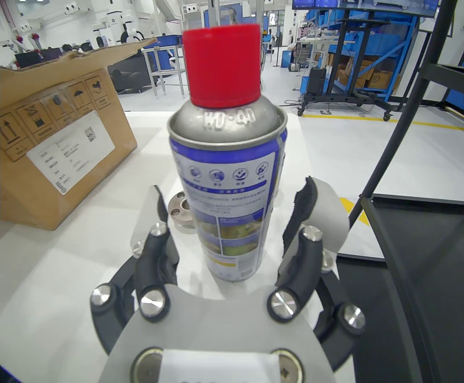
breadth of the can at 228,171: 5.4cm.
